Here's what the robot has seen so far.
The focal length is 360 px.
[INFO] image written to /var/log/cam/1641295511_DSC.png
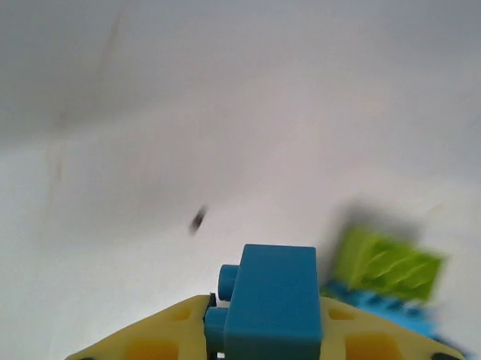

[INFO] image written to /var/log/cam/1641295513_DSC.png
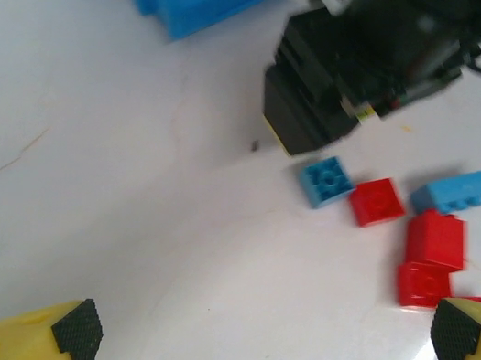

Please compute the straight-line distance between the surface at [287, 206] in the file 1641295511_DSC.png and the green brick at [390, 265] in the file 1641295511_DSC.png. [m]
0.069 m

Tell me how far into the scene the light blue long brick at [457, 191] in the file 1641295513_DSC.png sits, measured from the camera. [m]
0.274 m

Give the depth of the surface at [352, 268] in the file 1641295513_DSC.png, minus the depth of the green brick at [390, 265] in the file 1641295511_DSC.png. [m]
0.075 m

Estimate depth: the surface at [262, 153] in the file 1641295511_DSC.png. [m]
0.188 m

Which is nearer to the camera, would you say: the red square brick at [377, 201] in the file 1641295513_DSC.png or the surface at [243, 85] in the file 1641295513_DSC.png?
the red square brick at [377, 201] in the file 1641295513_DSC.png

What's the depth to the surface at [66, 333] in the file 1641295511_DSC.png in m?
0.166 m

